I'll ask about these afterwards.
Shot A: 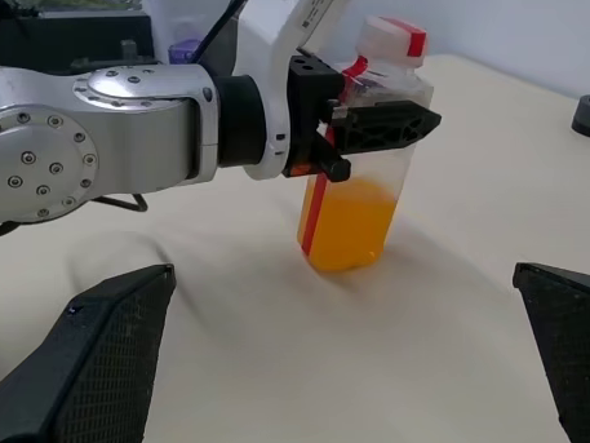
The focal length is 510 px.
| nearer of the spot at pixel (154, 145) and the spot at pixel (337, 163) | The spot at pixel (154, 145) |
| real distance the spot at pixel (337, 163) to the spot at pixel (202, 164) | 7.6 centimetres |
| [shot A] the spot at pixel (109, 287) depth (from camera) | 8.3 centimetres |
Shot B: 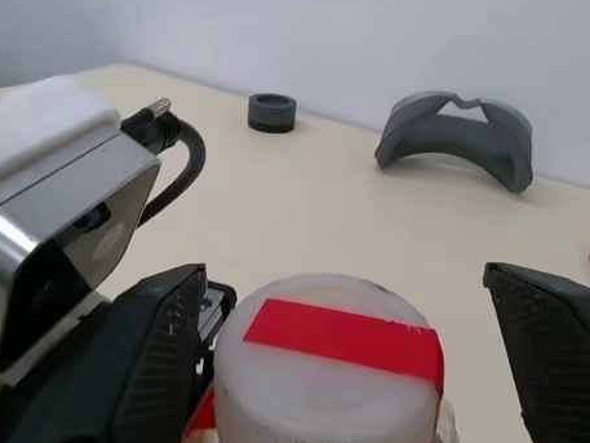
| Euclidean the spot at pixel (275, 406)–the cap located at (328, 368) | 1.2 centimetres |
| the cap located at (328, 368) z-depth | 8.0 centimetres |
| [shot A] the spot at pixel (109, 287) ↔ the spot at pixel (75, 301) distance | 0.6 centimetres |
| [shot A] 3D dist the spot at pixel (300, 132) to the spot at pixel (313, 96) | 2.0 centimetres |
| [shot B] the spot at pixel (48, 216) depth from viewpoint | 9.1 centimetres |
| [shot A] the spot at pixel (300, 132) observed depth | 28.0 centimetres |
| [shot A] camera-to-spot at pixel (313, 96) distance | 27.5 centimetres |
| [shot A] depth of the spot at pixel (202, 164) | 26.5 centimetres |
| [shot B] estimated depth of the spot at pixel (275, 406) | 7.2 centimetres |
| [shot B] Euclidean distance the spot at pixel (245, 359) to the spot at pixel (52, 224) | 4.3 centimetres |
